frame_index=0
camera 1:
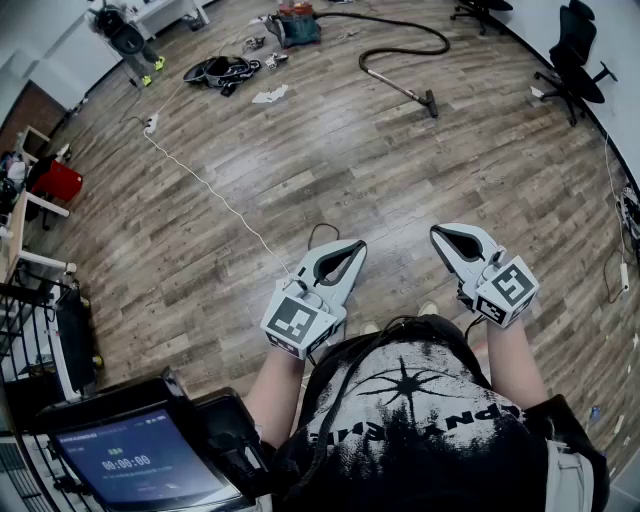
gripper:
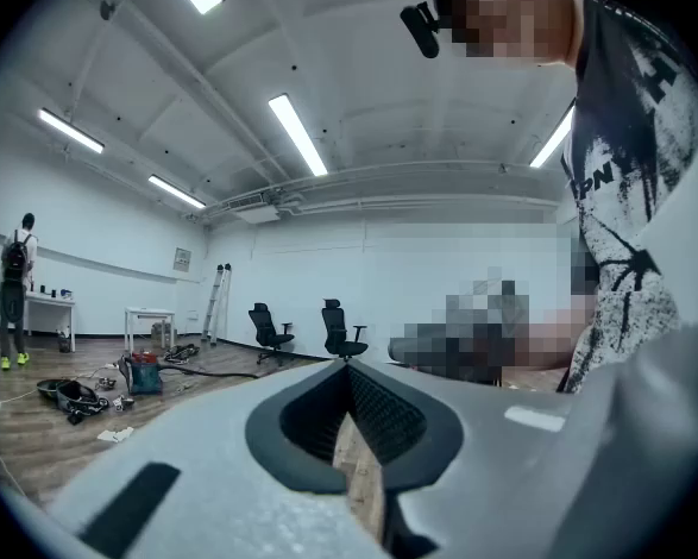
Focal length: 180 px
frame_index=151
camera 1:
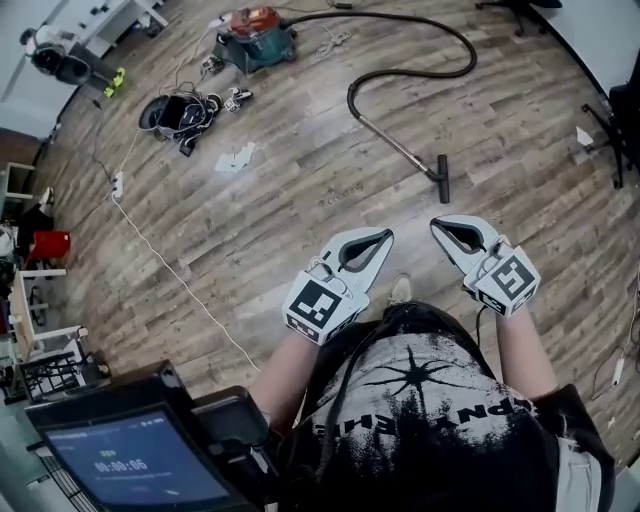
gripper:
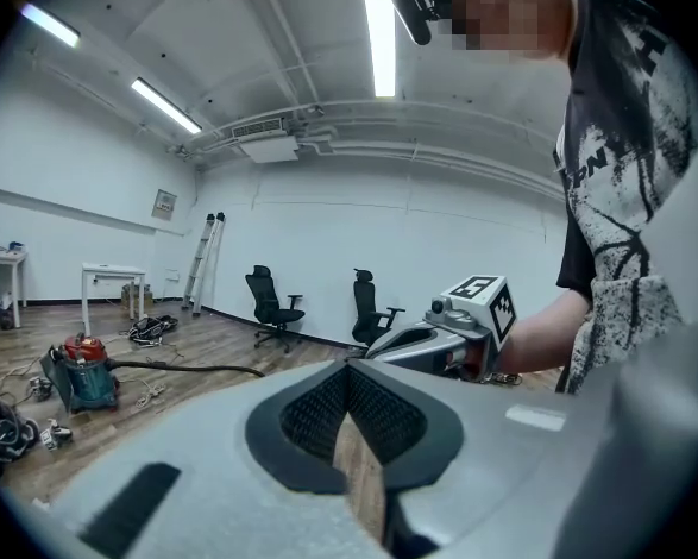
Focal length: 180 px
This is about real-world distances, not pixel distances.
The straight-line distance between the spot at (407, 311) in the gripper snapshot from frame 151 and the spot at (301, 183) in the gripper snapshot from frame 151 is 258cm.
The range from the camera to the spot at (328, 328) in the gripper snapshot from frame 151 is 258cm.
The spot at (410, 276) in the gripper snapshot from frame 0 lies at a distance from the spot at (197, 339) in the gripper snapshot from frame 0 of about 493cm.
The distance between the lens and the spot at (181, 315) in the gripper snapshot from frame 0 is 354cm.
